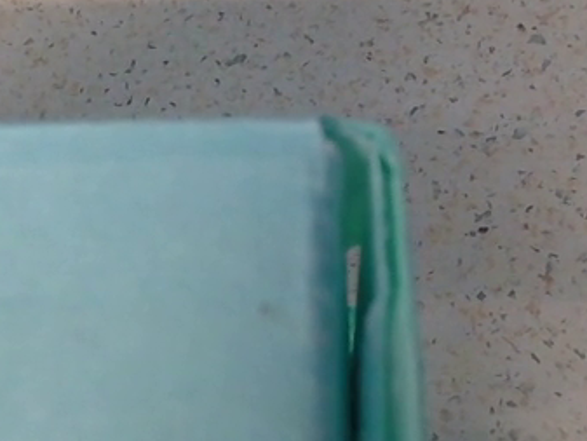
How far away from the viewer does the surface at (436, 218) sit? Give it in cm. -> 20.4 centimetres
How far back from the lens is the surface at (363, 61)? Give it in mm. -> 229 millimetres
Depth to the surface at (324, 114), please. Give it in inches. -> 8.8 inches
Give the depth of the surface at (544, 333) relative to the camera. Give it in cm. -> 18.6 centimetres
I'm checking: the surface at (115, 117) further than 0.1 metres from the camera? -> yes
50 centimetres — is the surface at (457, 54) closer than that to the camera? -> yes
